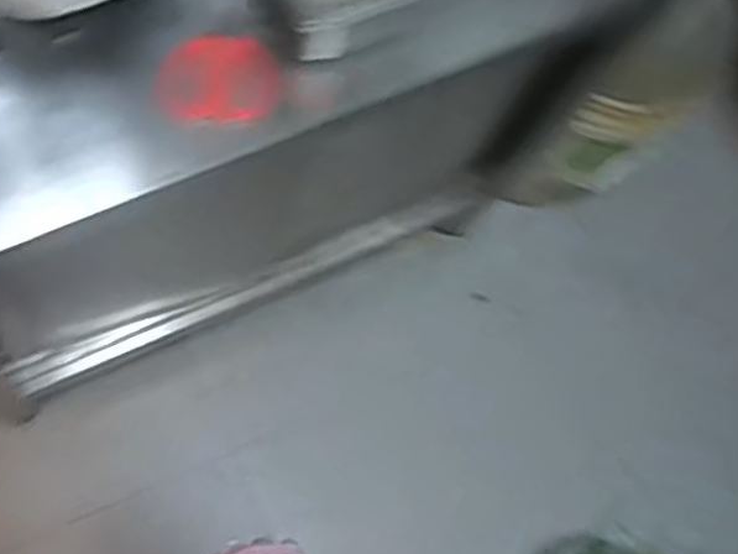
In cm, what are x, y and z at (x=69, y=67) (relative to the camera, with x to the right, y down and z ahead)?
(-28.9, -20.2, 80.3)

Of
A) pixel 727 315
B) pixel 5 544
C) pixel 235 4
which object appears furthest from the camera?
pixel 727 315

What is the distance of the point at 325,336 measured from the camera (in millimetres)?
1513

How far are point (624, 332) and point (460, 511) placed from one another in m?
0.444

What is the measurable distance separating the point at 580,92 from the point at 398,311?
472 mm

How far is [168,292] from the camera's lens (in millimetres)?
1285

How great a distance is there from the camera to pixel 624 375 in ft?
5.297

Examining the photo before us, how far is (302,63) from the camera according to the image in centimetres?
82.5

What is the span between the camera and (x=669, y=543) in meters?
1.548

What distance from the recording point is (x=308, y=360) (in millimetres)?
1500

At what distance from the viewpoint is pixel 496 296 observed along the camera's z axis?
1.591 meters

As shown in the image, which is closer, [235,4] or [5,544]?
[235,4]

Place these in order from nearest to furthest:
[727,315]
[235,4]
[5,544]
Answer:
[235,4], [5,544], [727,315]

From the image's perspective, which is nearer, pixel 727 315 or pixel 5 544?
pixel 5 544

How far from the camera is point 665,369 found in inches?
64.02

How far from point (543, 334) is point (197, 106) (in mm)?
951

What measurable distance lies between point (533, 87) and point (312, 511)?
0.737m

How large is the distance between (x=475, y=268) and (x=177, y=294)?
571 mm

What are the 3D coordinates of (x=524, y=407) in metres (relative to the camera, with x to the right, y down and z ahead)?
(0.254, 0.230, 1.517)

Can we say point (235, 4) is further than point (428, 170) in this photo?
No

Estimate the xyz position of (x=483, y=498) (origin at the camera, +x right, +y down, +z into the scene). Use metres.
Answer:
(0.182, 0.371, 1.432)

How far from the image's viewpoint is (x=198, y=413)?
1.456 meters

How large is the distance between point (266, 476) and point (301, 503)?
76 mm
